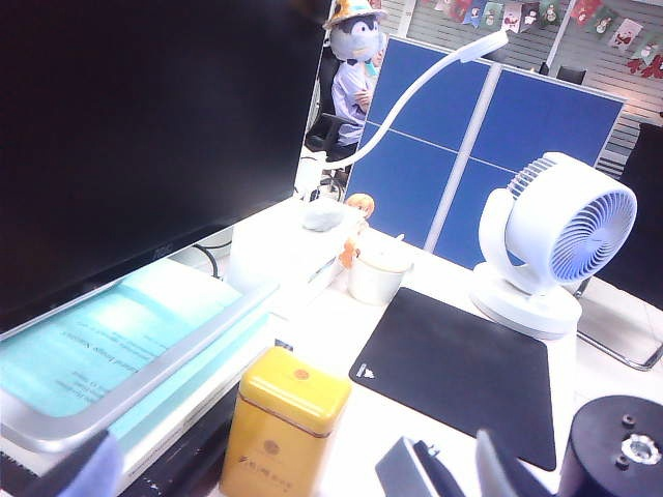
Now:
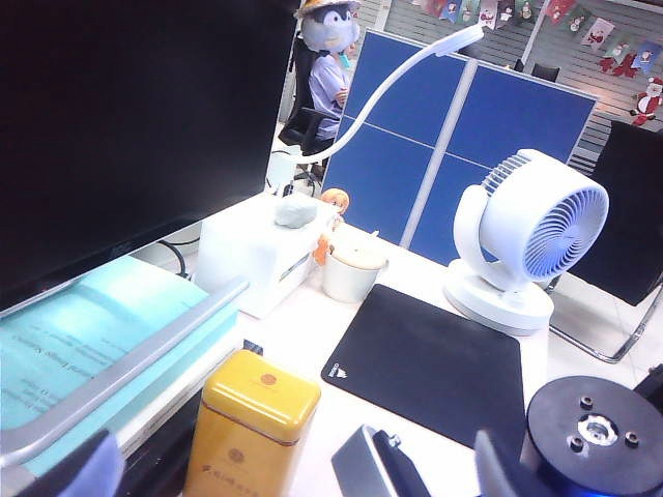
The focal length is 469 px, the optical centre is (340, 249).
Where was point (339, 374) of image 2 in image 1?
[366, 374]
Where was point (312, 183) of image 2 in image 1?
[335, 189]
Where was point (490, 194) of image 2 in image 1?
[516, 197]
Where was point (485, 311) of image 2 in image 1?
[511, 314]
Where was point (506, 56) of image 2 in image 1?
[530, 59]
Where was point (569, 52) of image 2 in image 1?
[595, 54]
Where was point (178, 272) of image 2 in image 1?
[212, 274]
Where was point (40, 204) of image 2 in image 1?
[94, 208]
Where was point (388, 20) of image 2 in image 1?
[411, 26]
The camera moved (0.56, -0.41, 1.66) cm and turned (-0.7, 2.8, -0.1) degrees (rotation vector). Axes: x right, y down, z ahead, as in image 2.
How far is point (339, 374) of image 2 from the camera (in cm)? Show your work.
Match in image 1: (366, 374)
Lens distortion: small
Corrected for the turn = (366, 374) rotated by (0.7, -2.8, 0.1) degrees = (343, 368)
Parallax in y = 368 - 374 = -6 px, too small to triangulate
Estimated depth ≈ 61.6 cm
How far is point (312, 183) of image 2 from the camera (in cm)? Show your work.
Match in image 1: (335, 189)
Lens distortion: small
Corrected for the turn = (335, 189) rotated by (0.7, -2.8, 0.1) degrees = (312, 183)
Parallax in x = 312 - 312 = 0 px, too small to triangulate
Estimated depth ≈ 336.7 cm
